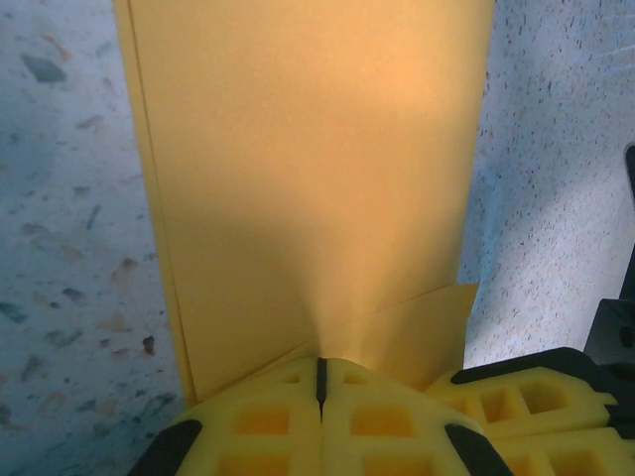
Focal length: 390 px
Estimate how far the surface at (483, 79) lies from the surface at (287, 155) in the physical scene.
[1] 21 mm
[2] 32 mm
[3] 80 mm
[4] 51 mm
[3] 80 mm
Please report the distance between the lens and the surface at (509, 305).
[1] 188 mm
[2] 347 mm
[1] 188 mm
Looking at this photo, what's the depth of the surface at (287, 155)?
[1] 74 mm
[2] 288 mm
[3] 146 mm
[1] 74 mm
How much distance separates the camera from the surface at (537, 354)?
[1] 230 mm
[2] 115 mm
[2] 115 mm
